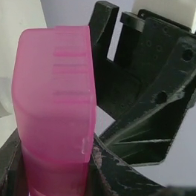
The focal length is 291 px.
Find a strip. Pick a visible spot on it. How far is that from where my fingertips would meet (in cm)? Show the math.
Where the fingertips would meet: pixel (54, 131), depth: about 14.9 cm
Strip: pixel (56, 117), depth: about 8.2 cm
Forward = object depth - fingertip depth = 8.2 - 14.9 = -6.7 cm
Right of the fingertips: about 0.2 cm
Down from the fingertips: about -1.2 cm
Distance = sqrt(forward^2 + right^2 + down^2) = sqrt((-6.7)^2 + 0.2^2 + (-1.2)^2) = 6.8 cm
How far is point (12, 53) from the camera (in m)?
0.570
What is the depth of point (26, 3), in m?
0.733
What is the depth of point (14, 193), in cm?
8.9
